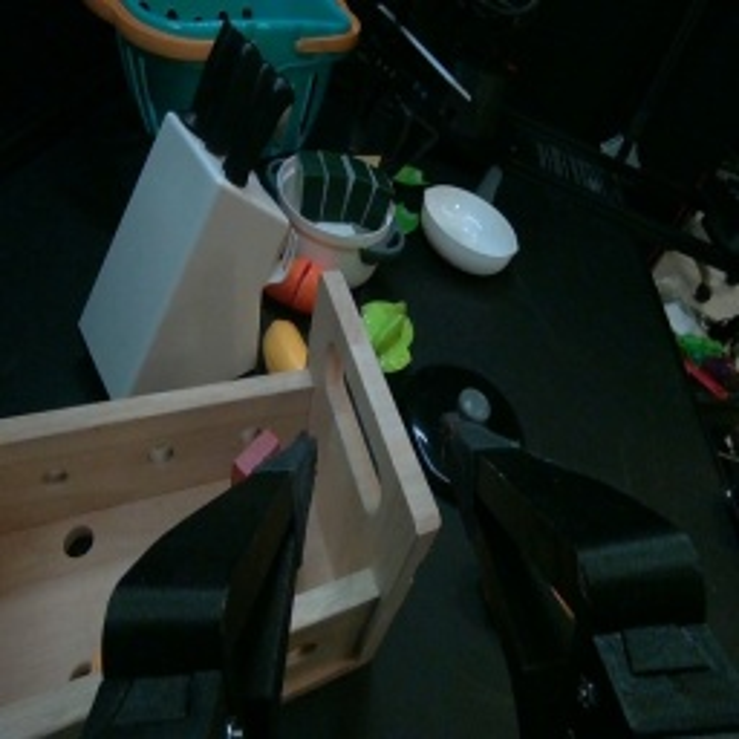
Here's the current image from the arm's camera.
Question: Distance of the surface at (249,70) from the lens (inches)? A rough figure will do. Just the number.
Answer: 11

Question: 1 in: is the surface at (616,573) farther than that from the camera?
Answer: yes

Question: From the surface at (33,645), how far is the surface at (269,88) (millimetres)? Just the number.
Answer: 277

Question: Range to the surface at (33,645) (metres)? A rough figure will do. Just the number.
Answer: 0.25

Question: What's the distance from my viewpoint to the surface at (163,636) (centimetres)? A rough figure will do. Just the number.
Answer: 6

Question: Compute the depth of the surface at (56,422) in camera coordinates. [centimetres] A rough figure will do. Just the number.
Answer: 24

